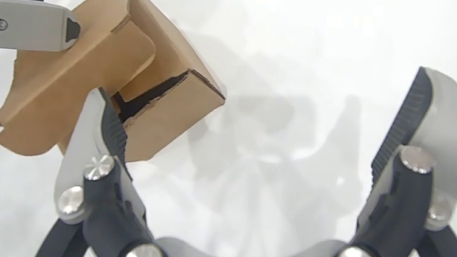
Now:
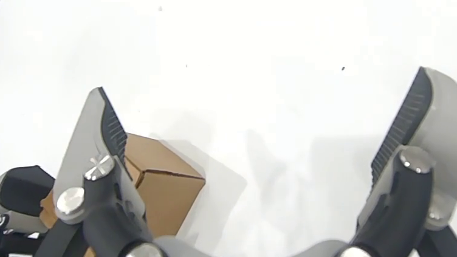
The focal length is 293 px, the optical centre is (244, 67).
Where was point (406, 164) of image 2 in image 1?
on the gripper
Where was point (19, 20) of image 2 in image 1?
out of view
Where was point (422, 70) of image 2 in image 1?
on the gripper
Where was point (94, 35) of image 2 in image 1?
out of view
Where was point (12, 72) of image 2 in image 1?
out of view
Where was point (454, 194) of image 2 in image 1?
on the gripper
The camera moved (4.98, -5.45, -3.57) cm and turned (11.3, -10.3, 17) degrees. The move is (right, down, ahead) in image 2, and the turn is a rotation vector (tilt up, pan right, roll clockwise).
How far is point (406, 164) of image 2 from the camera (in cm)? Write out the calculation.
Match in image 1: it moves with the camera, so can't triangulate
Depth by eye ≈ 7.2 cm
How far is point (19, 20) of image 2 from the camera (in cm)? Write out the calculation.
Match in image 1: out of view, so can't triangulate
Depth by eye ≈ 56.5 cm
